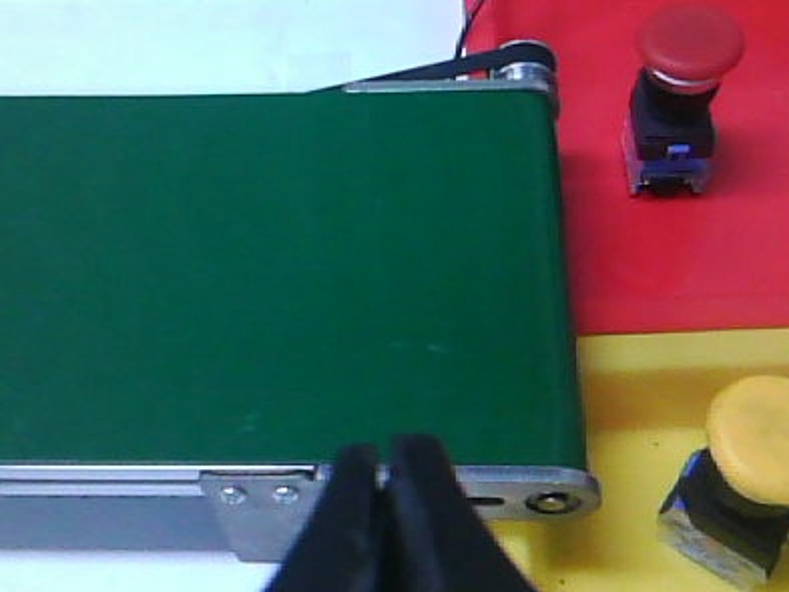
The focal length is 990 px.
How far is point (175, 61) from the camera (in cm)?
48.5
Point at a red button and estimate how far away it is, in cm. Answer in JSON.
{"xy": [691, 43], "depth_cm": 35.8}
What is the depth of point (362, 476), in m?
0.101
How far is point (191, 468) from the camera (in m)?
0.284
